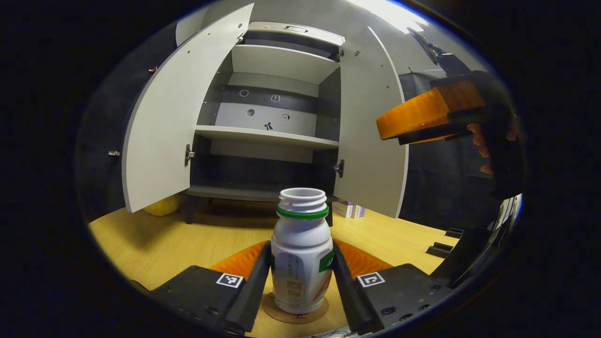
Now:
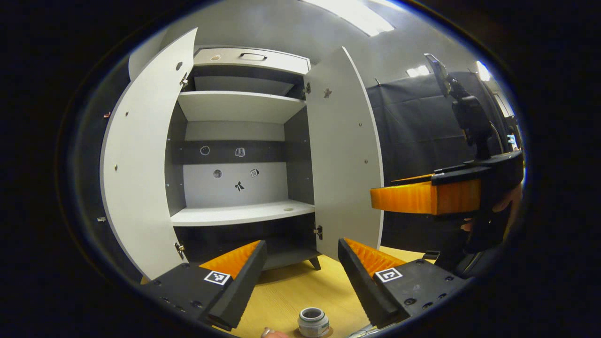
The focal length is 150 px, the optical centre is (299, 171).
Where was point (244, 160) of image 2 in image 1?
[278, 106]
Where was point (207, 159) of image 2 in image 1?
[244, 100]
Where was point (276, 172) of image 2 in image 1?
[306, 120]
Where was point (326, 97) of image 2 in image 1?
[355, 56]
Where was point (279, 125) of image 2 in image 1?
[314, 85]
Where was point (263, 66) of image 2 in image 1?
[304, 35]
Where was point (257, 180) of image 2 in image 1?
[287, 123]
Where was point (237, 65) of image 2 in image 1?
[283, 33]
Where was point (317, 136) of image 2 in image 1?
[346, 83]
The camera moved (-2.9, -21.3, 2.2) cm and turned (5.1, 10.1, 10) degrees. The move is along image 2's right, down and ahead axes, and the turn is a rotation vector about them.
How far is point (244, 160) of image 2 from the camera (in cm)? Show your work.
Match in image 1: (278, 106)
Lens distortion: too large to triangulate
Depth by eye: about 64.9 cm
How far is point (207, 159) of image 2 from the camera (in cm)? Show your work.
Match in image 1: (244, 100)
Lens distortion: too large to triangulate
Depth by eye: about 57.0 cm
